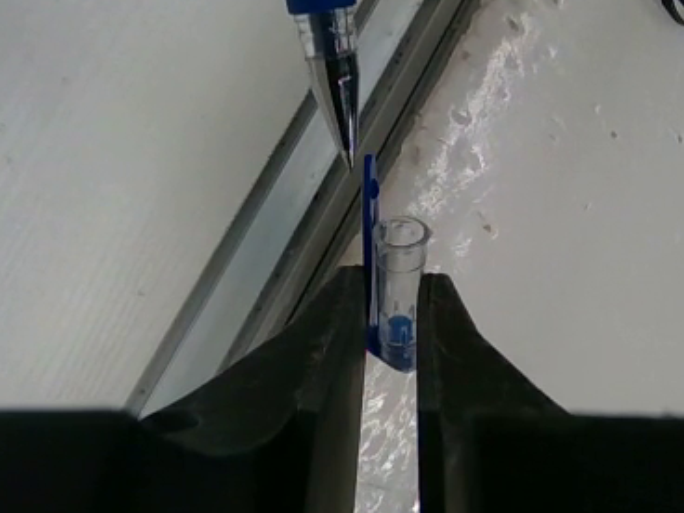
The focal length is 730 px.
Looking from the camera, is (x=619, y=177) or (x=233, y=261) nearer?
(x=233, y=261)

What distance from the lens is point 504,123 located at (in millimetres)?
352

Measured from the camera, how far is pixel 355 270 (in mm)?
146

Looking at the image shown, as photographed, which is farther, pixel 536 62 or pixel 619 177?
pixel 619 177

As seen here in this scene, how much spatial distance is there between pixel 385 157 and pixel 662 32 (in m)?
0.196

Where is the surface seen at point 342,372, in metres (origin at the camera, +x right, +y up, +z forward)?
(0.000, -0.016, 0.105)

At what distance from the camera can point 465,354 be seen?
0.098 metres

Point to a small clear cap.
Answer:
[398, 276]

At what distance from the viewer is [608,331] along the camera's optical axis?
1.392 ft

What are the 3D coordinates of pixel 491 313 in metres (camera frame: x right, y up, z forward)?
(0.078, -0.029, 0.374)

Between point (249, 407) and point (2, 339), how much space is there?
0.690 ft

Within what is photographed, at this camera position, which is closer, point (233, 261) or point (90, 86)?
point (90, 86)

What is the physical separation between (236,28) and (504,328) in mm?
205

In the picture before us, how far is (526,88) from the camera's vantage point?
35.4 cm

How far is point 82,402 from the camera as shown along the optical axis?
0.282 meters

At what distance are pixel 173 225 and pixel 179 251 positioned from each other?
0.011 metres

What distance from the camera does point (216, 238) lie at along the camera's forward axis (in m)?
0.294

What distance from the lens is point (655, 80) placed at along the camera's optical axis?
0.400 m
